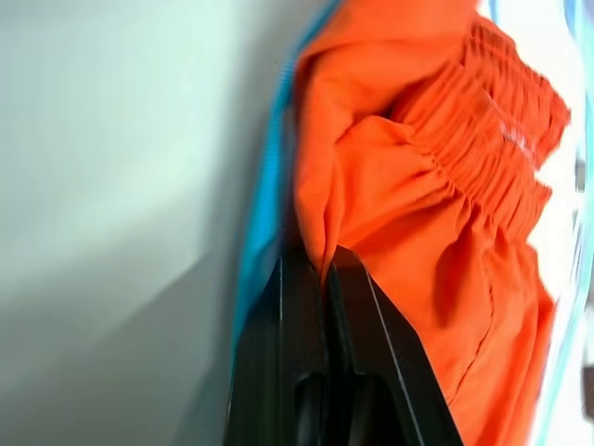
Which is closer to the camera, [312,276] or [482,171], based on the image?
[312,276]

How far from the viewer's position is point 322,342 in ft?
0.20

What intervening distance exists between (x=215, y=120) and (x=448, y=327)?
0.321 ft

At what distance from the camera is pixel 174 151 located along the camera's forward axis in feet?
0.27

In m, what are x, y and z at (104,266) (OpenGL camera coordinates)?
(-0.040, -0.009, -0.077)

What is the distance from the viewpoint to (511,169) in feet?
0.52

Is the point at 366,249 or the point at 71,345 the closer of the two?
the point at 71,345

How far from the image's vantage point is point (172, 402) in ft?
0.28

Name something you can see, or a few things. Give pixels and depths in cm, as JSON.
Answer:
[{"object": "orange cloth", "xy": [408, 166], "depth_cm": 11.6}]

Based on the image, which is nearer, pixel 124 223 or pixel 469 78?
pixel 124 223

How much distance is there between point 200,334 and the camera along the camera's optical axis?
0.09m

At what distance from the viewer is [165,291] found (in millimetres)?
85

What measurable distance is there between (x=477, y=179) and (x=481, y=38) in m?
0.06

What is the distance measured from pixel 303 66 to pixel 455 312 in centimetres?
9.2

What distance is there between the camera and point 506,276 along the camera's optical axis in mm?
154

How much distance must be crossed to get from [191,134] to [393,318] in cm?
6.0

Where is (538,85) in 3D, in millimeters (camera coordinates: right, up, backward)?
(119, 66, -174)

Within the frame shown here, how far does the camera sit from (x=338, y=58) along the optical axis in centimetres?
8.6
